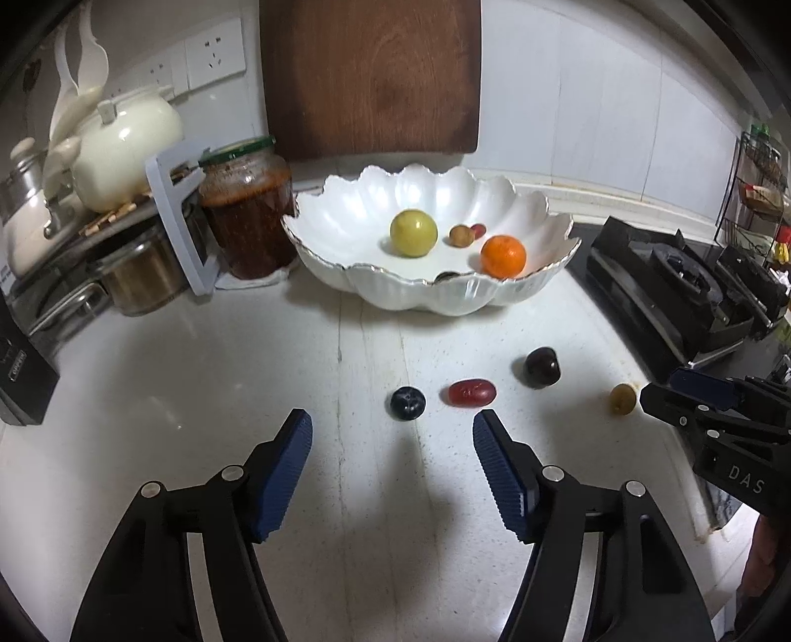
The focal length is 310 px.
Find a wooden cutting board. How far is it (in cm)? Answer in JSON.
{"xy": [361, 76], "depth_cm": 26.2}
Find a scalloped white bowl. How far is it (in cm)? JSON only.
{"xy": [339, 232], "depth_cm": 32.6}
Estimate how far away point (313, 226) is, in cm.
29.5
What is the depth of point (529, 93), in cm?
30.1
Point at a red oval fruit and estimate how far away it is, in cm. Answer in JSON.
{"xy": [470, 393], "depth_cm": 18.7}
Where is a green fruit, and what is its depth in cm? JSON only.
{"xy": [413, 230], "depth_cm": 28.2}
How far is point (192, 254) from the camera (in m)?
0.245
